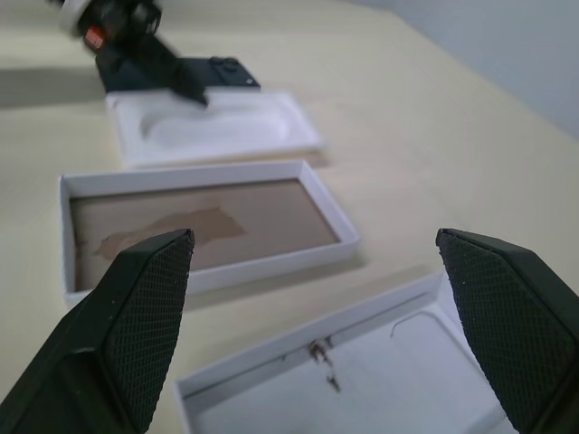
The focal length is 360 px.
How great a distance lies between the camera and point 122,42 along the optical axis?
0.289 meters

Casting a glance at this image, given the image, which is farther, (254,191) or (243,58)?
(243,58)

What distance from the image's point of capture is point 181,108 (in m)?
0.334

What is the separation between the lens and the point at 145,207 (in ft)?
0.792

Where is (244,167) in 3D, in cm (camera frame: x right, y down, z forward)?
(-3.1, -3.7, 27.4)

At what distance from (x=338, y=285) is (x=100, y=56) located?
0.265 m

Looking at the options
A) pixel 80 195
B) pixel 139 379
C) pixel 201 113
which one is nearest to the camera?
pixel 139 379

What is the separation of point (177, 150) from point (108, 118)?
0.073 m

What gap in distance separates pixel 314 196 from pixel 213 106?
5.80 inches

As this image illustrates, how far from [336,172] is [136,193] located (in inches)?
6.40

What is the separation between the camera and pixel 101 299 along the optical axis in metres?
0.064

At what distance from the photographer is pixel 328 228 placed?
0.855ft

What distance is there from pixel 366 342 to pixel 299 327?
4.2 cm

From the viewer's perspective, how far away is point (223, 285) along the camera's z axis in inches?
8.22

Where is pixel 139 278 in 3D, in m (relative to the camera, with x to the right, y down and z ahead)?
(-0.028, 0.012, 0.069)

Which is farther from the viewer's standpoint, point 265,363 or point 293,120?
point 293,120

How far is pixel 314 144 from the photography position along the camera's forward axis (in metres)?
0.334

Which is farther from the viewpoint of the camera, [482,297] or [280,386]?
[280,386]

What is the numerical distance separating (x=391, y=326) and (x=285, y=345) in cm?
6.6

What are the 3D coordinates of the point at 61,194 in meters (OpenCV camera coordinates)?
(-0.137, -0.013, 0.217)

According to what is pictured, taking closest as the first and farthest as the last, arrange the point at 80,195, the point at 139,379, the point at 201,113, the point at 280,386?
the point at 139,379 < the point at 280,386 < the point at 80,195 < the point at 201,113

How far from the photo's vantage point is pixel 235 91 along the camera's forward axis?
381 mm

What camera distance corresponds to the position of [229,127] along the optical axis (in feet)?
1.074
